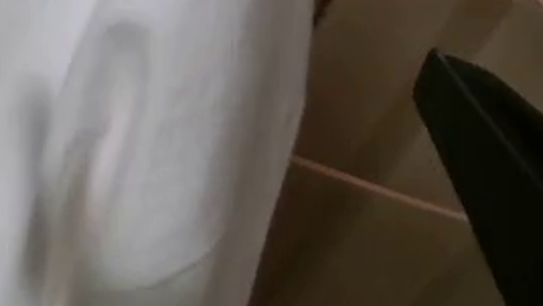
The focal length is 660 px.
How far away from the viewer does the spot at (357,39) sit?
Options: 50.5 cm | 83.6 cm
83.6 cm

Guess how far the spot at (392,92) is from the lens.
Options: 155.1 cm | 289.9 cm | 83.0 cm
83.0 cm

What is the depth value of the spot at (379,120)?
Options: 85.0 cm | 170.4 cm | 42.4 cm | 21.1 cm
85.0 cm

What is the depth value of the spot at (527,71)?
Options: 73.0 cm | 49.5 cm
73.0 cm

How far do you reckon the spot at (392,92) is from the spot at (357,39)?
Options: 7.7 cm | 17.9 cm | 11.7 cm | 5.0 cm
7.7 cm

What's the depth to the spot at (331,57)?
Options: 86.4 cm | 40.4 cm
86.4 cm

